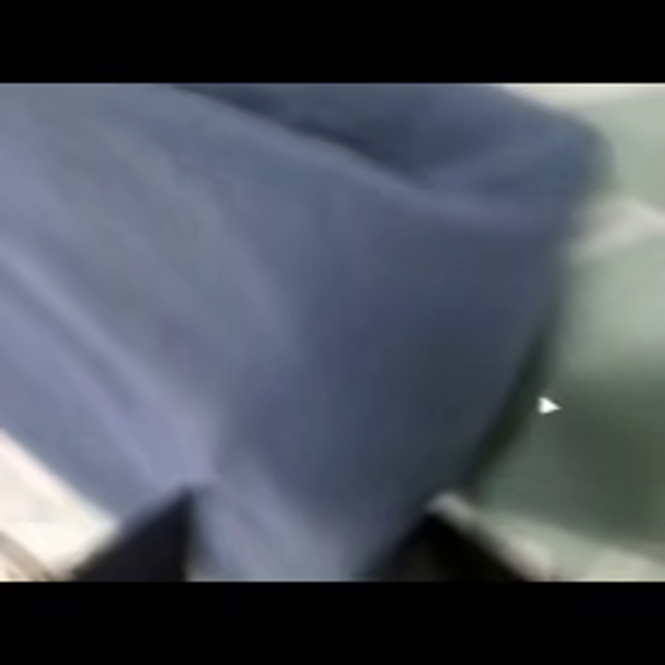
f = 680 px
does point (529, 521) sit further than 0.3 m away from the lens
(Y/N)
N.
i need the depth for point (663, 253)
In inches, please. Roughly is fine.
About 4 in.
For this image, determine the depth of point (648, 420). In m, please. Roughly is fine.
Estimated at 0.12 m.
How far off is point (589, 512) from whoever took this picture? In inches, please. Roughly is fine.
Around 5 in.
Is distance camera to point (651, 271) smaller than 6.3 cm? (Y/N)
N.
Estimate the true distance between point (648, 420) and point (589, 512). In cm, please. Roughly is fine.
Somewhere around 3 cm.
